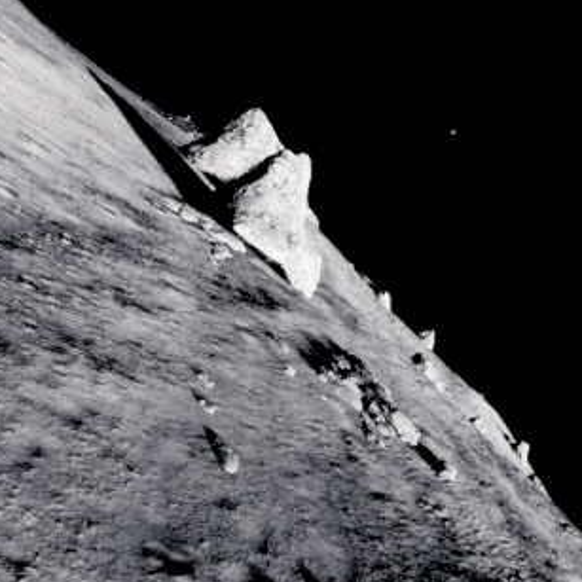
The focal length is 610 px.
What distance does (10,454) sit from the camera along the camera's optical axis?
971 centimetres

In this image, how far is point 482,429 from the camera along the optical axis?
71.8 metres

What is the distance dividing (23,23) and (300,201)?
1961cm

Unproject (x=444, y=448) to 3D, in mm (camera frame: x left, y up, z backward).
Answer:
(-6296, -6238, -26145)

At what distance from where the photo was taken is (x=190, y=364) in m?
16.7

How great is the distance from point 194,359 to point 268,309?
27.1ft

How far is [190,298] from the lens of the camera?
20.6m

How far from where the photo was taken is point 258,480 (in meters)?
14.1

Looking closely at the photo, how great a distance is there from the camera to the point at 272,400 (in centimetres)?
1824

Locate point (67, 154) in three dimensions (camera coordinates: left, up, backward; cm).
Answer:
(871, 539, -2305)

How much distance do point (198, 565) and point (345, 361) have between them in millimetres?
15033

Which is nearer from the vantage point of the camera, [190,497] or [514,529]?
[190,497]

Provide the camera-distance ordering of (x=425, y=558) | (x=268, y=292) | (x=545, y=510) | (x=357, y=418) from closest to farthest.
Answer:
(x=425, y=558)
(x=357, y=418)
(x=268, y=292)
(x=545, y=510)

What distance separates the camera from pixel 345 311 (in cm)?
3922

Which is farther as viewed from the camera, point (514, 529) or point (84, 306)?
point (514, 529)

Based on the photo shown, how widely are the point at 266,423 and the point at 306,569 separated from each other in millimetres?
4717

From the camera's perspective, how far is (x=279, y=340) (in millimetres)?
22692

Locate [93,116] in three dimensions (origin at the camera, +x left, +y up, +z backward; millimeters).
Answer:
(10140, 9048, -30149)

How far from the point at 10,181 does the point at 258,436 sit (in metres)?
10.4

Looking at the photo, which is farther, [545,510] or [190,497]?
[545,510]

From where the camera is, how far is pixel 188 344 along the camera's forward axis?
17701 mm

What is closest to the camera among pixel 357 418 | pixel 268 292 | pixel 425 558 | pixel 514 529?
pixel 425 558

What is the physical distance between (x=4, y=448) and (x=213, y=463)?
4.81 m
